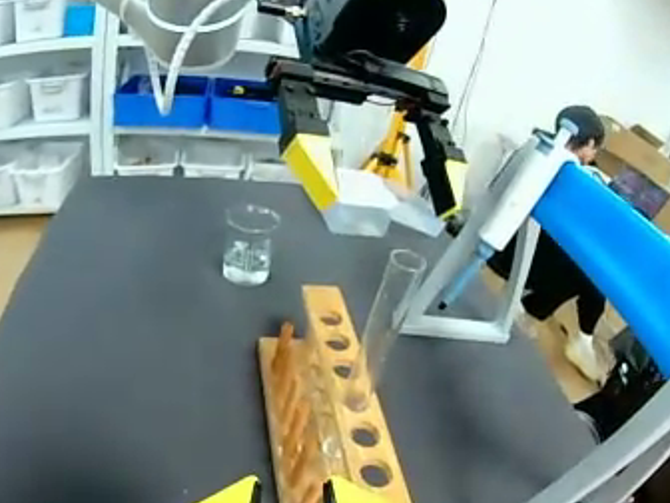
Question: What is the distance between the camera and the spot at (180, 394)? [feet] Just the number.
Answer: 1.2

Question: From this vantage point, how far off is the spot at (224, 158)? [feet] Just the number.
Answer: 7.0

Question: Give me the depth of the spot at (46, 56). [feet] Just the number.
Answer: 5.7

Question: Depth of the spot at (256, 80) from the viewer? [feet] Just the number.
Answer: 7.3

Question: Could you check if the spot at (529, 84) is closer to the camera than 4.2 ft? (Y/N)
Answer: N

Question: is the spot at (232, 290) closer than 3 ft to the camera
(Y/N)
Answer: Y

Question: Depth reading at the spot at (643, 318)? [feet] Just the number.
Answer: 0.8

